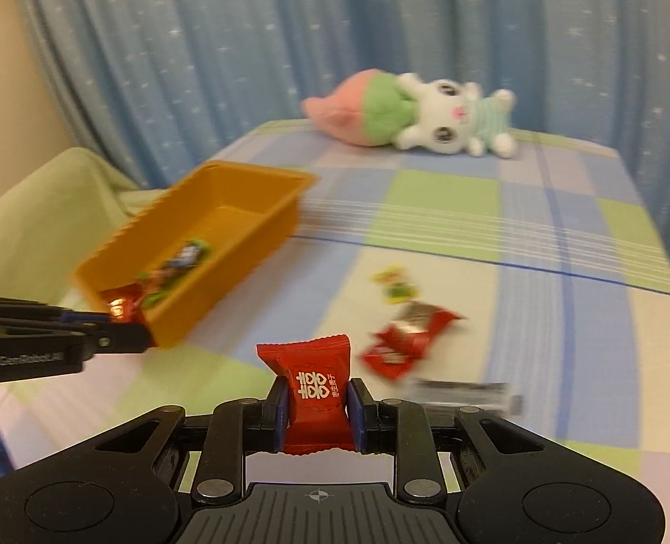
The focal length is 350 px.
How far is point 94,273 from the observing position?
382 mm

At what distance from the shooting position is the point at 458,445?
0.259 feet

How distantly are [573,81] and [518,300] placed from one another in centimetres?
53.8

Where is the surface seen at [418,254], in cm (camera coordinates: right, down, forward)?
(8.7, -1.9, 36.2)

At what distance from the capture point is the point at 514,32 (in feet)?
1.735

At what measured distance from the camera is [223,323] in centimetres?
34.0

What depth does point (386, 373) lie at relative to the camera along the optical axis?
25.2 centimetres

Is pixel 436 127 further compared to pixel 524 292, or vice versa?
pixel 436 127

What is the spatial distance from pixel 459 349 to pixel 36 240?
136.0cm

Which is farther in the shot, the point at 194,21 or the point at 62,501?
the point at 194,21

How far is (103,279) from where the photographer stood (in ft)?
1.288

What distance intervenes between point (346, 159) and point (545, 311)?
39.5cm

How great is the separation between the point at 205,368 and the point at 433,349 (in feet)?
0.662

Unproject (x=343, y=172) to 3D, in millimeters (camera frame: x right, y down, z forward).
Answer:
(14, -153, 528)

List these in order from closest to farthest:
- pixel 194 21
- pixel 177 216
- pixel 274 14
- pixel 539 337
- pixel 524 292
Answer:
pixel 539 337 → pixel 524 292 → pixel 177 216 → pixel 274 14 → pixel 194 21

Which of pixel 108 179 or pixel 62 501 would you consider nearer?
pixel 62 501

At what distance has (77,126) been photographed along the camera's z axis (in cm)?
109.9

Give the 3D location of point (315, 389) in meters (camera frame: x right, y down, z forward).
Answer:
(-0.007, 0.045, 0.132)

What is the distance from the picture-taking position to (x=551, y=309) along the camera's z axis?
27.8 cm

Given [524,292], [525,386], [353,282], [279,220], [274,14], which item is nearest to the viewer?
[525,386]

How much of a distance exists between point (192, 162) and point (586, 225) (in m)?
1.205

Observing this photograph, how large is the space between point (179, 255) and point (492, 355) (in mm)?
360

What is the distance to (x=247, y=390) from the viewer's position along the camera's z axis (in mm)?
275
